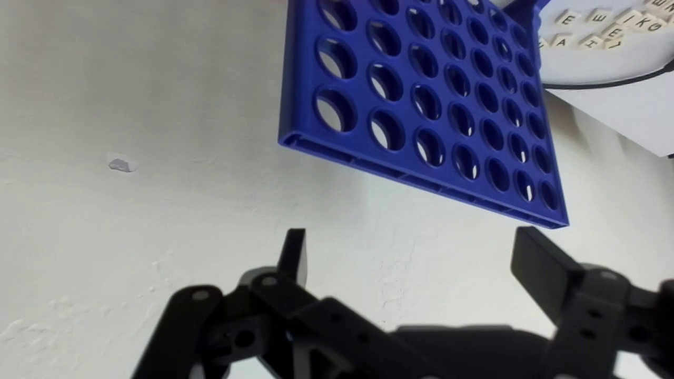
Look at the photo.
| estimated depth of the upright blue plastic gameboard near (409, 110) (m) | 0.222 |
| estimated depth of point (453, 127) (m) | 0.243 |
| estimated depth of point (563, 362) (m) | 0.074 |
| estimated depth of point (171, 176) (m) | 0.293 |
